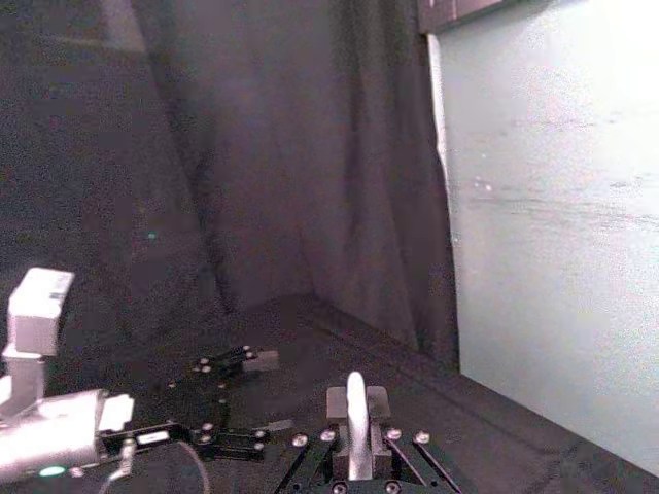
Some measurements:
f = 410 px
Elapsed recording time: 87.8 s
Q: how far away is point 399,187 from the camera in this shot
I need it in mm. Return JSON.
A: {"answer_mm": 836}
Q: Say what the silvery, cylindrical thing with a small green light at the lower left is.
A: It is part of a robot arm with a gripper attached.
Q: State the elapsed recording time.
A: 87.8 s
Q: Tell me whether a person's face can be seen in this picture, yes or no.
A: No
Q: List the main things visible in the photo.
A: Dark curtains, a pale panel, a robot arm, gripper jaws
Q: Quick one: depth of the black curtain near 258,154? I need it in mm. Return JSON.
A: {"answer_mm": 775}
